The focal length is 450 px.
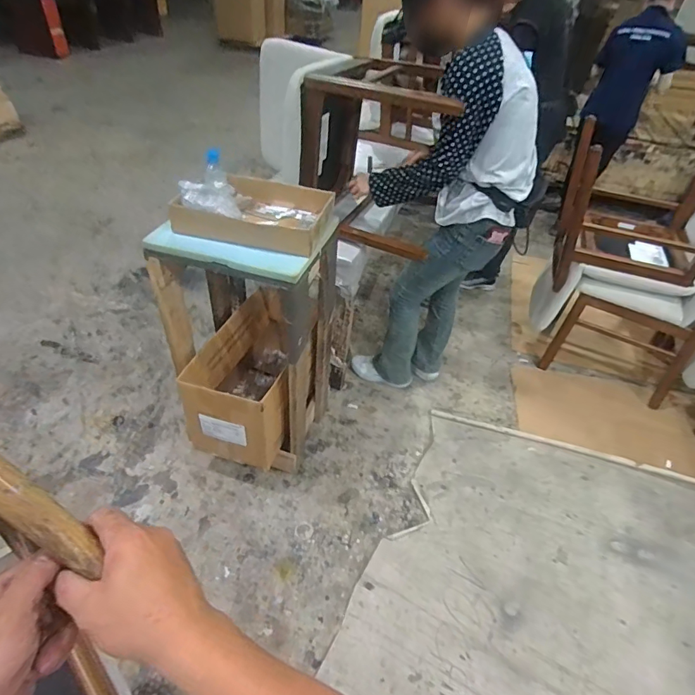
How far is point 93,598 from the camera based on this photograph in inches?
11.88

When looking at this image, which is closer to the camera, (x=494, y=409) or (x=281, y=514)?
(x=281, y=514)

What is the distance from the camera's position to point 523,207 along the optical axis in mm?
1310

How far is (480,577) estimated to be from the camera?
1367mm

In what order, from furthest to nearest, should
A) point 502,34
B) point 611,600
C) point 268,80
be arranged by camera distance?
point 268,80 → point 611,600 → point 502,34

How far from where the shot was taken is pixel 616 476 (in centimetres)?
170.6

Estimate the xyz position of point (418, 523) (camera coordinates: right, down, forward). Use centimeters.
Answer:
(23.8, 58.7, 149.4)

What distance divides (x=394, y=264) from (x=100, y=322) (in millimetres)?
1618

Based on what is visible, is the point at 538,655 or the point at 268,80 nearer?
the point at 538,655

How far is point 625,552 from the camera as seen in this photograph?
4.781 ft

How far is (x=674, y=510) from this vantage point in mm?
1612

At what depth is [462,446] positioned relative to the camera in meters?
1.725

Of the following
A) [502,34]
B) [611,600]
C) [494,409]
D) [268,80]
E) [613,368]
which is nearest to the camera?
[502,34]

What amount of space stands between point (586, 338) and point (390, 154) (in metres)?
1.319

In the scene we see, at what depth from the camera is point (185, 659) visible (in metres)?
0.292

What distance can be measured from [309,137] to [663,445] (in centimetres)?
183.2

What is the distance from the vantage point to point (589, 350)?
2145mm

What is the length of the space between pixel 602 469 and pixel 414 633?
3.229 ft

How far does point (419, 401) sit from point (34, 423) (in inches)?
57.98

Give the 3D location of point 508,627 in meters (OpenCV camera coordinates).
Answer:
(0.461, 0.801, 1.279)

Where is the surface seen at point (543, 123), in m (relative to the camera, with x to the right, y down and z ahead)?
(0.886, -1.015, 2.023)

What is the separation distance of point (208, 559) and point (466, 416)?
106.7 cm

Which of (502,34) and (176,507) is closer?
(502,34)
